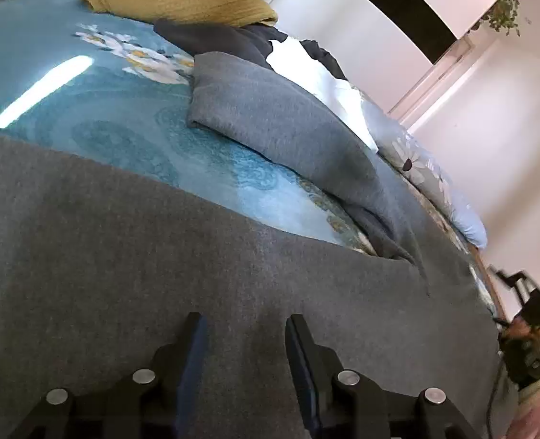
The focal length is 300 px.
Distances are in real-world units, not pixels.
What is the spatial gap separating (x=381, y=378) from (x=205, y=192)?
6.50 inches

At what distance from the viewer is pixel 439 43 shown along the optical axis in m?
1.42

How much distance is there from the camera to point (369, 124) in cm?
65.9

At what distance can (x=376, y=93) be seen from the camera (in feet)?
5.64

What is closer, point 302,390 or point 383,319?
point 302,390

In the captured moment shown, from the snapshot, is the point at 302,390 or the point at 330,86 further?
the point at 330,86

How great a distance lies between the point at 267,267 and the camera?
0.16 m

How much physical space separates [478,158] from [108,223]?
2840 mm

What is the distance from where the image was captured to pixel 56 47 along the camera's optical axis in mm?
206

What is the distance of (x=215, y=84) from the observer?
0.24 m

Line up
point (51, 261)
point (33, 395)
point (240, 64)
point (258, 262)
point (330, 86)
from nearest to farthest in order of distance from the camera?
point (33, 395) → point (51, 261) → point (258, 262) → point (240, 64) → point (330, 86)

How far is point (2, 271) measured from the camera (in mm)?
77

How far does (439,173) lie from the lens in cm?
85.0

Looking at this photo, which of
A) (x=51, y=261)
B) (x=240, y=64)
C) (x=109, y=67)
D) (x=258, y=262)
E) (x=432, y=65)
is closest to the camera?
(x=51, y=261)

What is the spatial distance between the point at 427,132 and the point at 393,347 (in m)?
3.26

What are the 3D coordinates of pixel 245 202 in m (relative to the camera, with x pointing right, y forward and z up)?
(-0.017, 0.207, 0.012)

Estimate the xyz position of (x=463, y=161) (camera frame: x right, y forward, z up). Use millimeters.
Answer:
(1774, 2258, 560)

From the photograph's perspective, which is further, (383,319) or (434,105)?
(434,105)

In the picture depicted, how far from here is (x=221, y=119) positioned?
23.2cm

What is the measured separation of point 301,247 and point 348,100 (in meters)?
0.47

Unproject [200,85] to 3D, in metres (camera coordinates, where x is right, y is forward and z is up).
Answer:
(-0.062, 0.252, 0.126)

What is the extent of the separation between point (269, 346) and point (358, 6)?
1.86 m

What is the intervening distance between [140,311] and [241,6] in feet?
1.74
